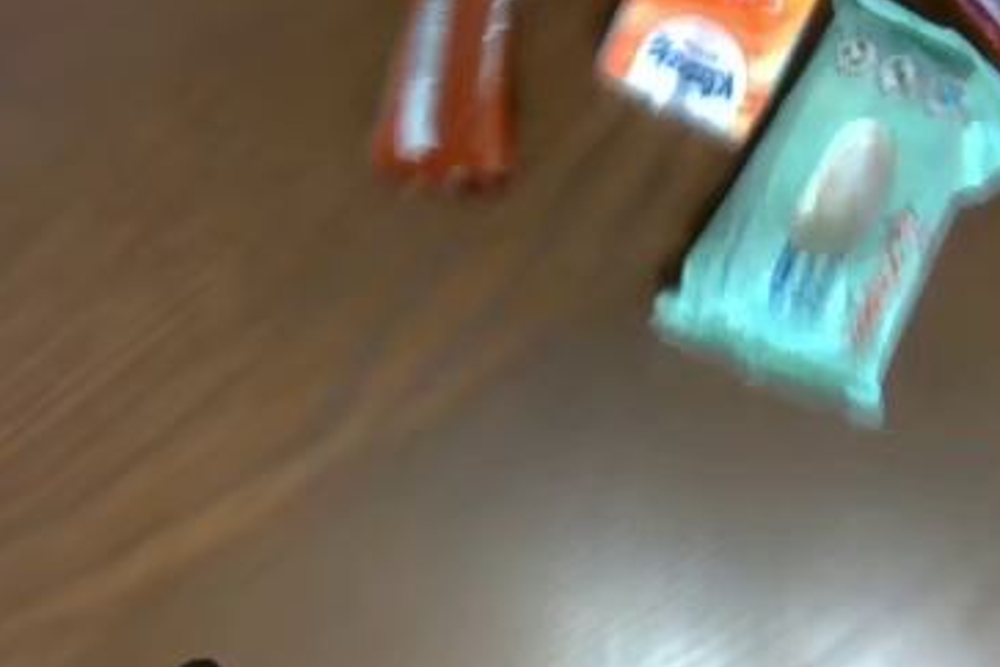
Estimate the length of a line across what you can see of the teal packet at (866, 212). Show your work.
Actual size ≈ 11.4 cm
Edges: (773, 378), (963, 42)
Size in pixels = √((963 - 773)² + (378 - 42)²) = 386 px
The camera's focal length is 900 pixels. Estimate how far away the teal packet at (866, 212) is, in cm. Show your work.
Depth = focal length × actual size / size in pixels = 900 × 11.4 / 386 = 26.6 cm
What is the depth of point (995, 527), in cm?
32.3
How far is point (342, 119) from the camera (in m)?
0.311
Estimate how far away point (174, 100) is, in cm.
31.4
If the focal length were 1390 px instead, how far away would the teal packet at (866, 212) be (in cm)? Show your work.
Depth = focal length × actual size / size in pixels = 1390 × 11.4 / 386 = 41.1 cm
